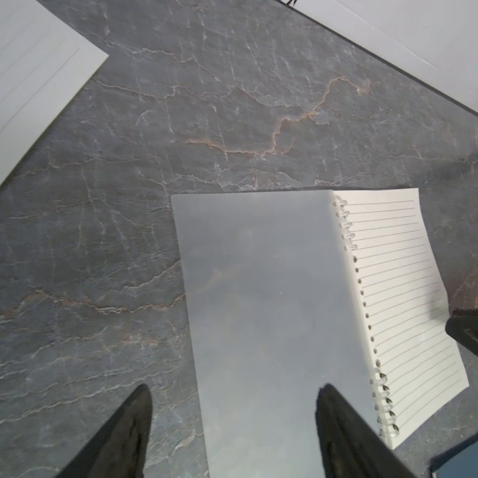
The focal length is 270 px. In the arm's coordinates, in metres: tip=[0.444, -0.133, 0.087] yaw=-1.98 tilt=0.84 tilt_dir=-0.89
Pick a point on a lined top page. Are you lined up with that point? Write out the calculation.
Lined top page: pixel (397, 277)
Going straight down, the gripper lands at: (177, 361)
Gap right in the picture ≈ 0.222 m
Gap up in the picture ≈ 0.060 m
Picture right, in the arm's axes = (cos(yaw), sin(yaw)) = (cos(-1.98), sin(-1.98)) = (-0.398, -0.917)
Picture up, in the arm's axes = (-sin(yaw), cos(yaw)) = (0.917, -0.398)
Move = gap right * picture right + gap up * picture up = 0.222 * (-0.398, -0.917) + 0.060 * (0.917, -0.398) = (-0.033, -0.227) m
Goal = tip + move = (0.444, -0.133) + (-0.033, -0.227) = (0.411, -0.360) m
Length of the move = sqrt((-0.033)^2 + (-0.227)^2) = 0.229 m
Lined up (within 0.02 m)? 0.229 >= 0.02, so no
